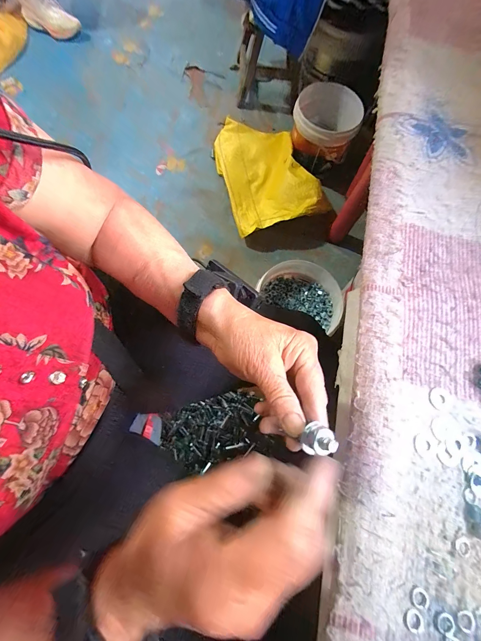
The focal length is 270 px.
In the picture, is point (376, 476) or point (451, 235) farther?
point (451, 235)

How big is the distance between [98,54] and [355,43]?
0.97 meters

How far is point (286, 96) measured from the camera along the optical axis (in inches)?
40.37

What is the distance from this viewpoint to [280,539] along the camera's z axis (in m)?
0.12

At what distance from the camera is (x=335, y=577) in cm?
22.7

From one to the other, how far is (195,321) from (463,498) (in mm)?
298

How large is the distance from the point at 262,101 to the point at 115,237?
45.19 inches

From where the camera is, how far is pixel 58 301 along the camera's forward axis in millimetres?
248

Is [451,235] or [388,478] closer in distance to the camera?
[388,478]

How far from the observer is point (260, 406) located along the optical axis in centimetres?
22.4

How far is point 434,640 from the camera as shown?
0.712 feet

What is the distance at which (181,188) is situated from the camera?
3.103ft

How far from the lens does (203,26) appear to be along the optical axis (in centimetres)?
106.4

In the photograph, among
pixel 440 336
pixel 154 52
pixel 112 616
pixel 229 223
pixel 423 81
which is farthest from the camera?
pixel 154 52

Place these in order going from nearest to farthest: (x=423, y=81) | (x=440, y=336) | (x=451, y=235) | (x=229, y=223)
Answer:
(x=440, y=336) < (x=451, y=235) < (x=423, y=81) < (x=229, y=223)

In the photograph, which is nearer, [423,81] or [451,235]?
[451,235]

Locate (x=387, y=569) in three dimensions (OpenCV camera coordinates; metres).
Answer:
(0.123, 0.209, 0.227)

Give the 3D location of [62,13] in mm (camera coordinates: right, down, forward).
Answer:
(-640, -1106, 974)

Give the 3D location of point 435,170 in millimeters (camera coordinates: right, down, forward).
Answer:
(268, -205, 370)

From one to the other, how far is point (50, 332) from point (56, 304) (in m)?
0.03

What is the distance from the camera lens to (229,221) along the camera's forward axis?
34.97 inches

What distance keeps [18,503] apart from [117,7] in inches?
69.06

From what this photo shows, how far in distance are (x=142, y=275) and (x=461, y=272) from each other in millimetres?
367
